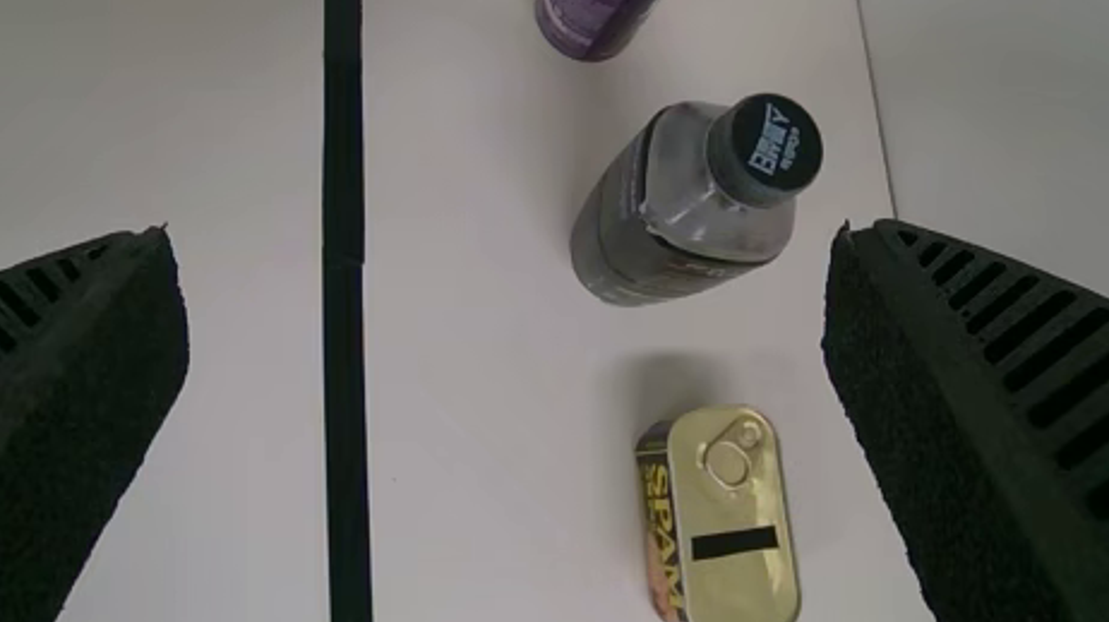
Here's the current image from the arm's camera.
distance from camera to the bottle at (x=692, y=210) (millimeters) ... 363
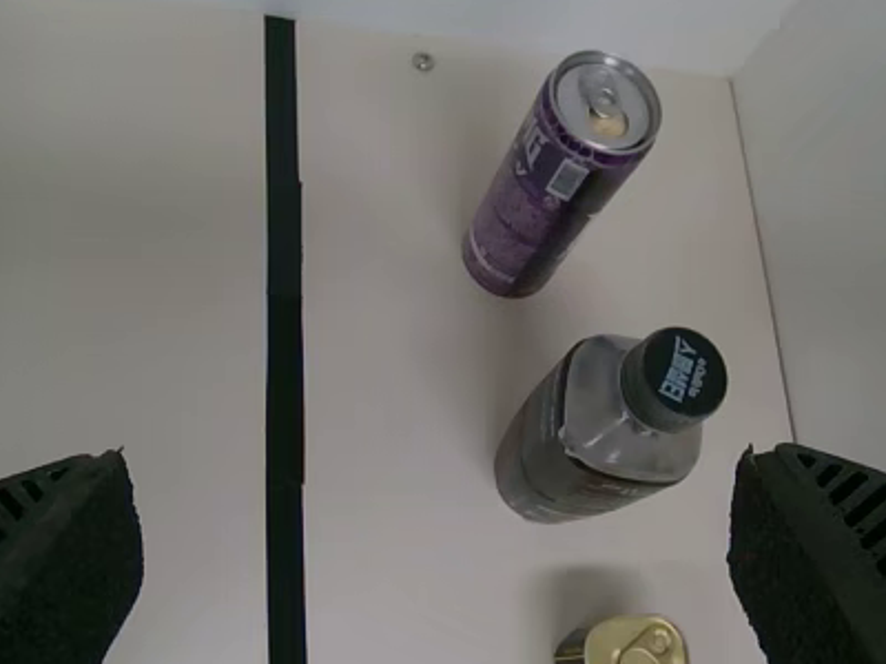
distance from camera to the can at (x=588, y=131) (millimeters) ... 384
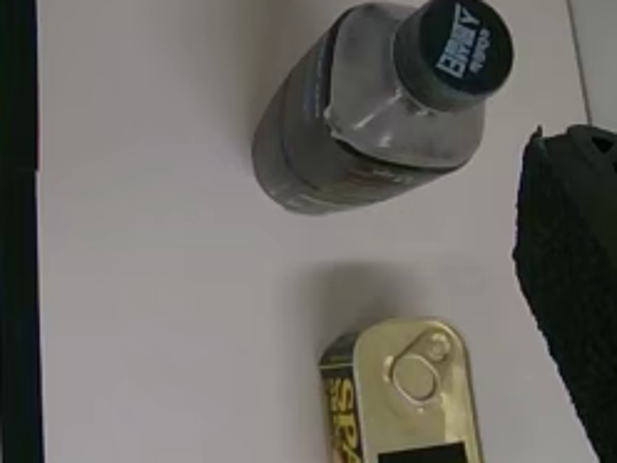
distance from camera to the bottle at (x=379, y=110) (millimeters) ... 363
